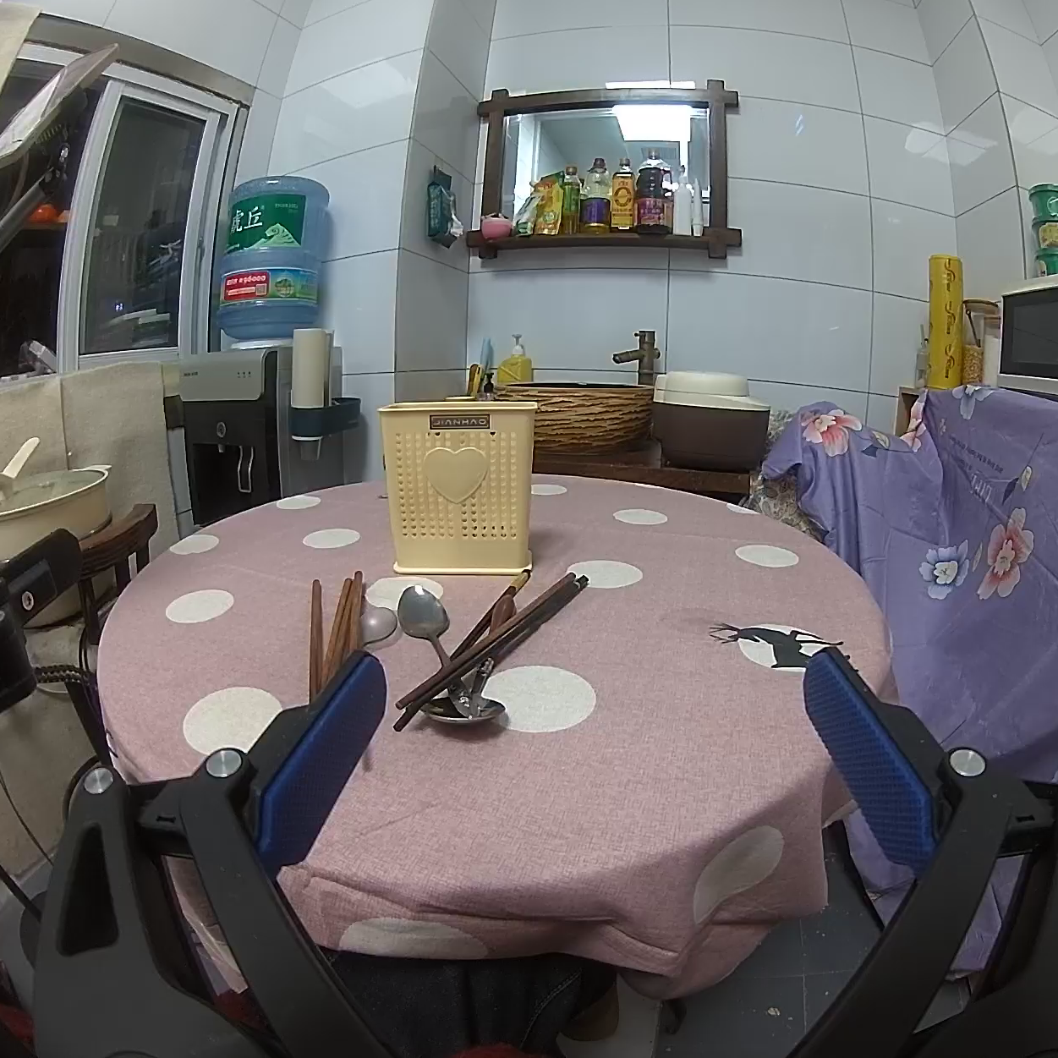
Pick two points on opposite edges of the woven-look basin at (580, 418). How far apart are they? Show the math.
Physical size ≈ 14.8 cm
Edges: (574, 383), (574, 453)
Size in the image = 453 − 383 = 70 px
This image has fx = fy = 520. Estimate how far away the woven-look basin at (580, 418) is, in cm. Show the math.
Depth = focal length × physical size / size in the image = 520 × 14.8 / 70 = 109.9 cm
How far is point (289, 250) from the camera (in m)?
0.91
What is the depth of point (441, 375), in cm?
136.4
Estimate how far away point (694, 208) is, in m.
1.22
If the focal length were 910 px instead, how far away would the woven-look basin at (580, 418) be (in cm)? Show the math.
Depth = focal length × physical size / size in the image = 910 × 14.8 / 70 = 192.4 cm
